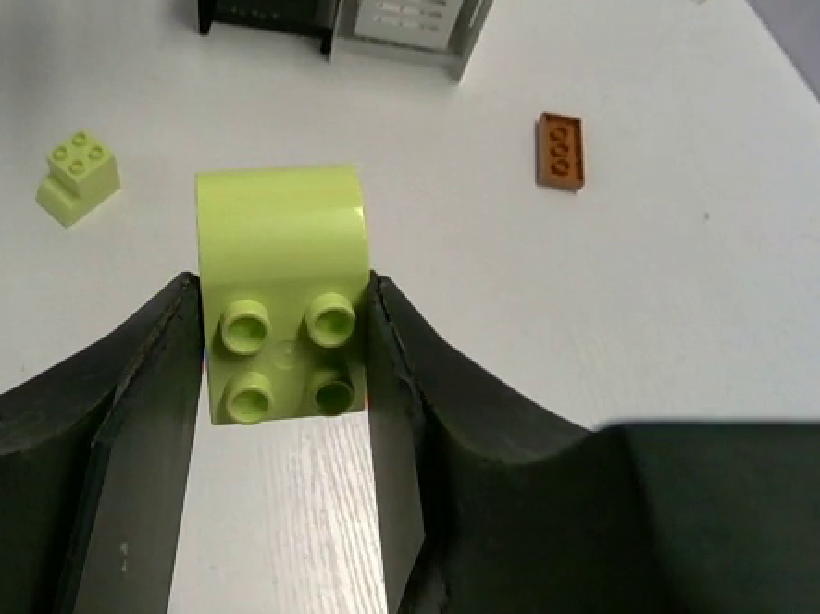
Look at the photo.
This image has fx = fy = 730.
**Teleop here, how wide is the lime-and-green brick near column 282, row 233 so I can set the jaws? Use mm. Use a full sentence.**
In reality, the lime-and-green brick near column 282, row 233 is 30 mm wide.

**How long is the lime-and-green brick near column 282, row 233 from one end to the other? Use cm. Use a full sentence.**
The estimate for the length of the lime-and-green brick near column 282, row 233 is 4.9 cm.

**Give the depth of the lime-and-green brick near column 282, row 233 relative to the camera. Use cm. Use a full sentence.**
Looking through the camera, the lime-and-green brick near column 282, row 233 is about 13.4 cm away.

